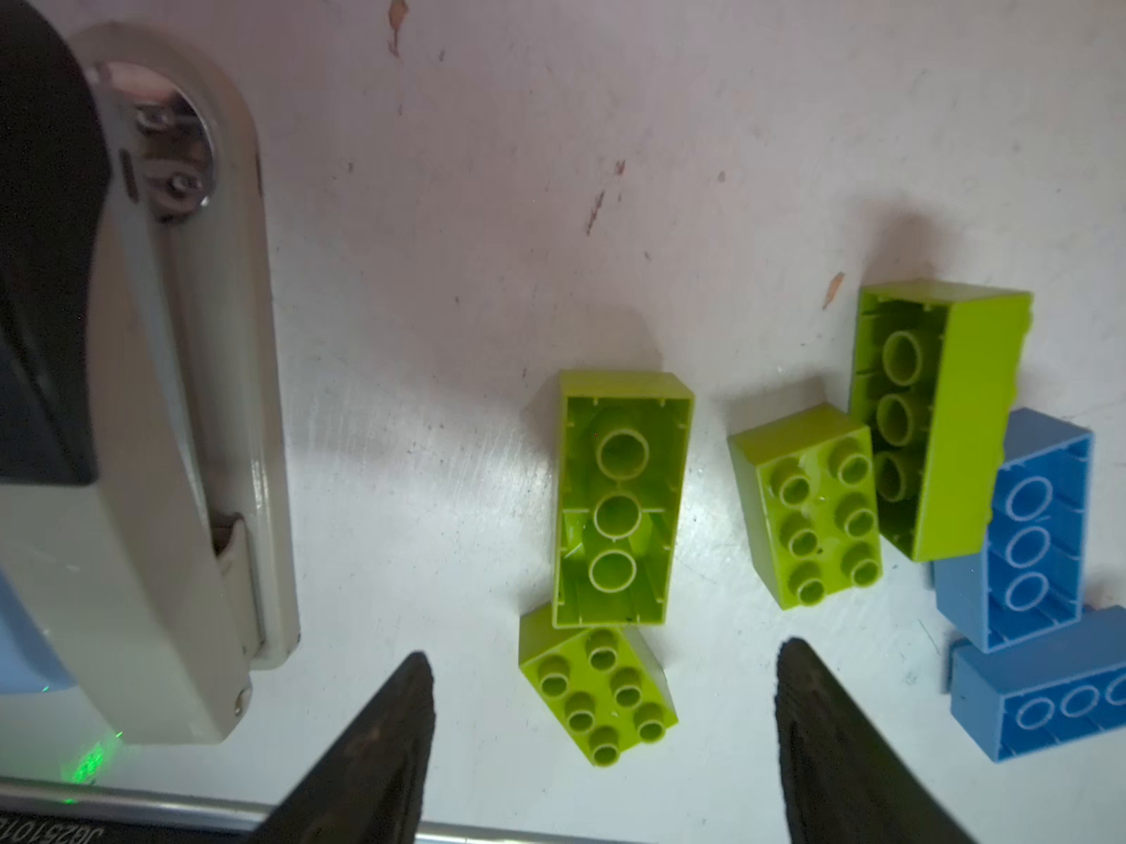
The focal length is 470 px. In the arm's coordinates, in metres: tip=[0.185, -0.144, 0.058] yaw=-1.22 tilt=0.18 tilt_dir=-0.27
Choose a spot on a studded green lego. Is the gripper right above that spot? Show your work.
Studded green lego: at (597, 695)
Going straight down, the gripper lands at: (560, 572)
Gap right in the picture ≈ 0.011 m
Gap up in the picture ≈ -0.042 m
Picture right, in the arm's axes = (cos(yaw), sin(yaw)) = (cos(-1.22), sin(-1.22)) = (0.344, -0.939)
Picture up, in the arm's axes = (-sin(yaw), cos(yaw)) = (0.939, 0.344)
Move = gap right × picture right + gap up × picture up = 0.011 × (0.344, -0.939) + (-0.042) × (0.939, 0.344) = (-0.036, -0.025) m
New position = tip + move = (0.185, -0.144) + (-0.036, -0.025) = (0.149, -0.169) m
Distance to move = √((-0.036)² + (-0.025)²) = 0.044 m
Lined up (within 0.02 m)? 0.044 ≥ 0.02, so no
